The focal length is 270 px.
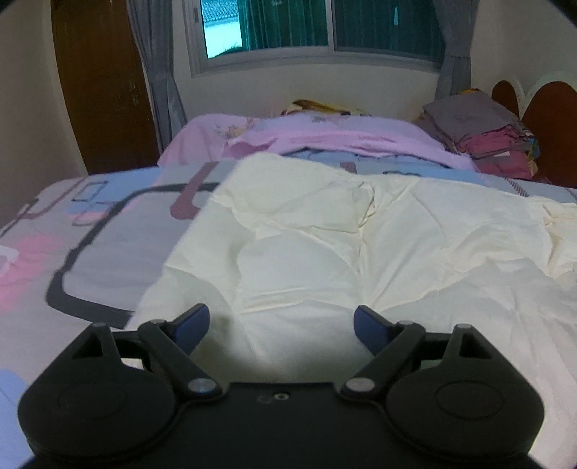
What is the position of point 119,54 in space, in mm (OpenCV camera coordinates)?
(-1098, -1272, 1191)

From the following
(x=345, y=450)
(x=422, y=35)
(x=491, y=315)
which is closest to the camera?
(x=345, y=450)

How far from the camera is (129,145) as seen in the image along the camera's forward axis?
162.8 centimetres

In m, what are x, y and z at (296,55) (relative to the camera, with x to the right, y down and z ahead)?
(0.071, -1.136, 1.315)

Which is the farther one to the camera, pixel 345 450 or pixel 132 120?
pixel 132 120

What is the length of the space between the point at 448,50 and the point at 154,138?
79.53 inches

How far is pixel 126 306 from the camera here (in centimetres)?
22.3

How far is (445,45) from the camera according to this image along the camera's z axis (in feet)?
3.54

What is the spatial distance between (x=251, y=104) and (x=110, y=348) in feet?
5.50

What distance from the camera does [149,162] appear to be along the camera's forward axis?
5.615 feet

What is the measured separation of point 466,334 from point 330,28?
68.73 inches

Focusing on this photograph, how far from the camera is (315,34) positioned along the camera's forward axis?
48.61 inches

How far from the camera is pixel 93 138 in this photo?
5.258ft

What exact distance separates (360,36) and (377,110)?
1.631 feet

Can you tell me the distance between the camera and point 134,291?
0.777 ft

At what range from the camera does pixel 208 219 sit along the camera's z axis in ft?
0.75

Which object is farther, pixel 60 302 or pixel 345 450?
pixel 60 302

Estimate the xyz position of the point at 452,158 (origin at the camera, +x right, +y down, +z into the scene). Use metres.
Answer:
(0.389, -0.199, 0.510)

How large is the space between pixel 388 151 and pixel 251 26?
1393mm

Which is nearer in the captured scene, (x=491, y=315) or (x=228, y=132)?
(x=491, y=315)

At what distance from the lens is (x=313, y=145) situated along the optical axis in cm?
52.6

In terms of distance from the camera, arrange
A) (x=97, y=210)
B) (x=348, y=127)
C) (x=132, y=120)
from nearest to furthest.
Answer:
(x=97, y=210) → (x=348, y=127) → (x=132, y=120)

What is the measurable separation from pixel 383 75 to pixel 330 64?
1.097 ft
